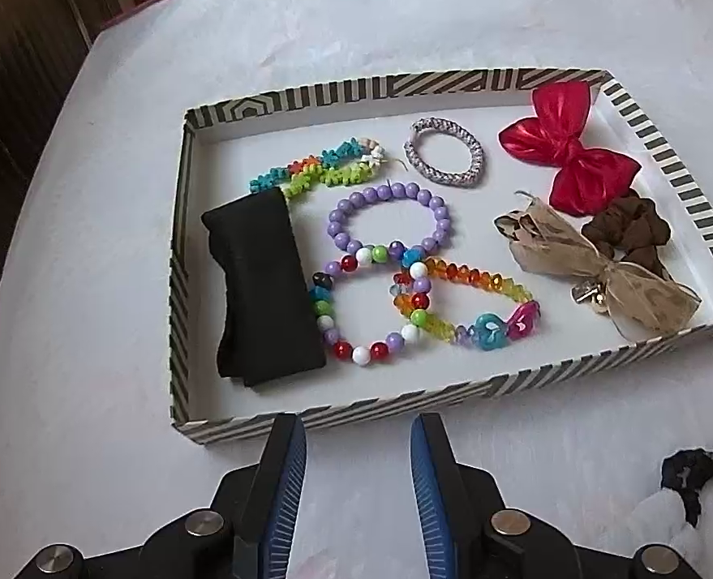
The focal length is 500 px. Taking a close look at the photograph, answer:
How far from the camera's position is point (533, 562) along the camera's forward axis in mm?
67

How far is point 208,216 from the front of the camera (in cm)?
27.6

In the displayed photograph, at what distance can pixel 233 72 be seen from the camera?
0.40 m

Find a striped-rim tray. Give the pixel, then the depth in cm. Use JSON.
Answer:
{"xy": [441, 397], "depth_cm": 22.0}

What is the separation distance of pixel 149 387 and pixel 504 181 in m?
0.26

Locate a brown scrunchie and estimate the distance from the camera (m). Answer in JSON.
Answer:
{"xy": [628, 231], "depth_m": 0.277}

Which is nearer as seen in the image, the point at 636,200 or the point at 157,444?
the point at 157,444

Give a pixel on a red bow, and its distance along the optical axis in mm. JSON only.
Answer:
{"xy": [571, 154], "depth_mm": 307}

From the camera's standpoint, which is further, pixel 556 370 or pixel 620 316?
pixel 620 316

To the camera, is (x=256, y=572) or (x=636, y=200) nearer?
(x=256, y=572)

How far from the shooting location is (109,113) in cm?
37.7

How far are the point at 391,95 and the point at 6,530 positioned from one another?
38.1cm

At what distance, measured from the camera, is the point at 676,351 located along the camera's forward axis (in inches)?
9.97

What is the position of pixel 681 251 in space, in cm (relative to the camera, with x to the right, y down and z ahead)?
(22.1, -2.7, 28.7)

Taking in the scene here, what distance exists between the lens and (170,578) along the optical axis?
6.3 centimetres

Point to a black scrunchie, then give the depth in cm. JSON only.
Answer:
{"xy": [709, 462], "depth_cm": 19.8}

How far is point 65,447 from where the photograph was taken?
0.23 meters

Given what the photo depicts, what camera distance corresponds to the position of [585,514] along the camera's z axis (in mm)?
212

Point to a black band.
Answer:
(263, 292)

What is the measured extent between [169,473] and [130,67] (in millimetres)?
370

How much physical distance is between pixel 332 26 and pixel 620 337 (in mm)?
345

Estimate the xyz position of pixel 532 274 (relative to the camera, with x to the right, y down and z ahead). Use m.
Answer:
(0.104, -0.009, 0.282)
